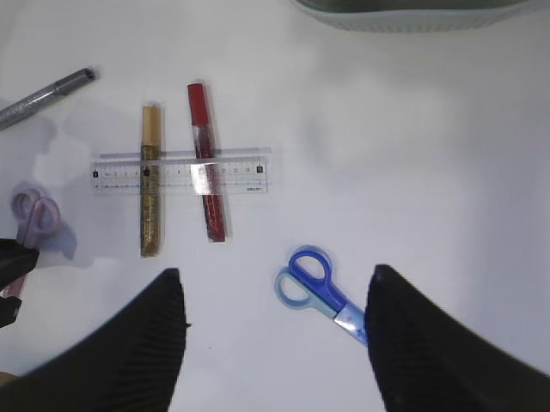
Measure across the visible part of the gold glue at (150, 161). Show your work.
Physical span ≈ 13.1 cm
Endpoints: (150, 104), (150, 256)
Apparent span = 256 − 104 = 152 px
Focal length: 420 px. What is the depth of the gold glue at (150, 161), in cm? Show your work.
Distance = focal length × physical span ÷ apparent span = 420 × 13.1 ÷ 152 = 36.2 cm
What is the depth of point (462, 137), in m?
0.294
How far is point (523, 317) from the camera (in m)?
0.297
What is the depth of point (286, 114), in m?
0.329
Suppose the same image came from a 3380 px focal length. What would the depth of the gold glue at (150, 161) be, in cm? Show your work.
Distance = focal length × physical span ÷ apparent span = 3380 × 13.1 ÷ 152 = 291.3 cm
